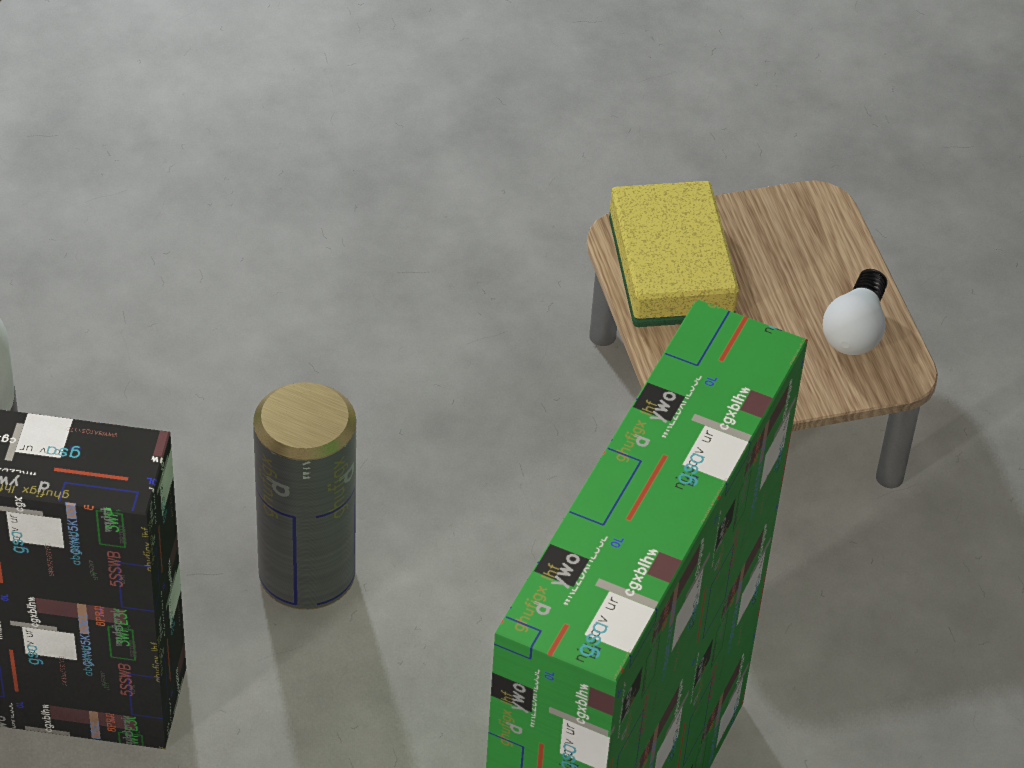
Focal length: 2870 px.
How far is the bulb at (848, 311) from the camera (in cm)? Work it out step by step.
Actual span ≈ 3.1 cm
Edges: (826, 310), (883, 313)
Span in the image = √((883 - 826)² + (313 - 310)²) = 57 px
Depth = focal length · actual span / span in the image = 2870 · 3.1 / 57 = 156.1 cm
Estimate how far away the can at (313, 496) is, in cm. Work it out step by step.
Actual span ≈ 5.2 cm
Edges: (256, 496), (355, 496)
Span in the image = 355 - 256 = 99 px
Depth = focal length · actual span / span in the image = 2870 · 5.2 / 99 = 150.7 cm
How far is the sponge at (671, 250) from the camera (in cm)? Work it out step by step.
Actual span ≈ 6.1 cm
Edges: (619, 262), (725, 238)
Span in the image = √((725 - 619)² + (262 - 238)²) = 109 px
Depth = focal length · actual span / span in the image = 2870 · 6.1 / 109 = 160.6 cm
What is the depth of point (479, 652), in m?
1.547
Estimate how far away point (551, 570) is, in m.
1.220
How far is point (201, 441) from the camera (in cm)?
163.8
